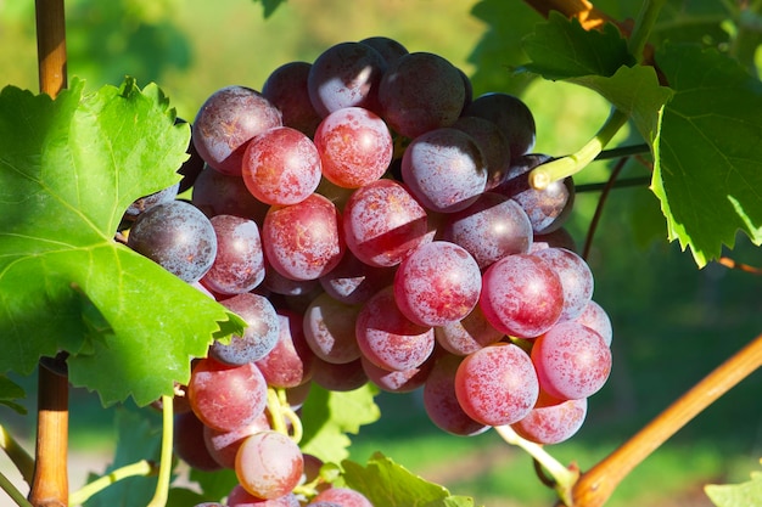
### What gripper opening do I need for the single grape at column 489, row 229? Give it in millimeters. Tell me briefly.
Something like 19 mm.

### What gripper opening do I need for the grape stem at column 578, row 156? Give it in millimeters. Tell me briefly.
Something like 3 mm.

